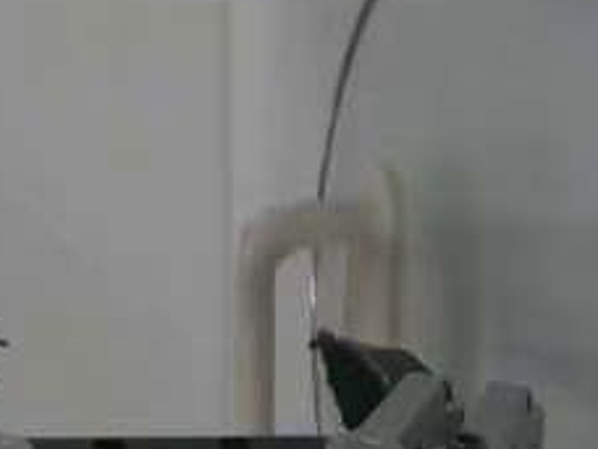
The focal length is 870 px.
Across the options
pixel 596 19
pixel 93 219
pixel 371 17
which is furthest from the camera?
pixel 93 219

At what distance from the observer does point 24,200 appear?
628 millimetres

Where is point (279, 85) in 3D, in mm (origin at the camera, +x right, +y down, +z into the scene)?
(-12, -79, 494)

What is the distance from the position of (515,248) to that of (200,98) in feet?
1.40

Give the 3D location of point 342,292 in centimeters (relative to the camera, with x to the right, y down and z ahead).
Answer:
(1.6, 2.8, 38.5)

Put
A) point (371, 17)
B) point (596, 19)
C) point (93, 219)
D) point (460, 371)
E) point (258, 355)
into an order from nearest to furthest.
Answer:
point (596, 19)
point (258, 355)
point (460, 371)
point (371, 17)
point (93, 219)

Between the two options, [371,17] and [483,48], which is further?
[371,17]

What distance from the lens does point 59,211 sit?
2.085 ft

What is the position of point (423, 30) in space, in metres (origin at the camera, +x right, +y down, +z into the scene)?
(0.043, -0.070, 0.320)

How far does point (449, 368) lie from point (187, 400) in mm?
402

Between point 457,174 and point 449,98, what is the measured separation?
1.02 inches

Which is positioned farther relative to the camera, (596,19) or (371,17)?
(371,17)

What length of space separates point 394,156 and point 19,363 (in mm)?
403

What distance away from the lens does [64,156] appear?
0.63 meters

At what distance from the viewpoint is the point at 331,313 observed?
0.40 m

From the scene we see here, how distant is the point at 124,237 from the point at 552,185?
1.476ft

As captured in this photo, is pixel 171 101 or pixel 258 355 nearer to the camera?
pixel 258 355

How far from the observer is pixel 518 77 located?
0.26 meters

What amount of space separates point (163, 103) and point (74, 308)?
170mm

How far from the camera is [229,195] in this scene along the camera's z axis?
66.6 cm

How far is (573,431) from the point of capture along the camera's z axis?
0.24 meters

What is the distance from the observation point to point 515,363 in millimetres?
268

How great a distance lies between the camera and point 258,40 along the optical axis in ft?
1.76
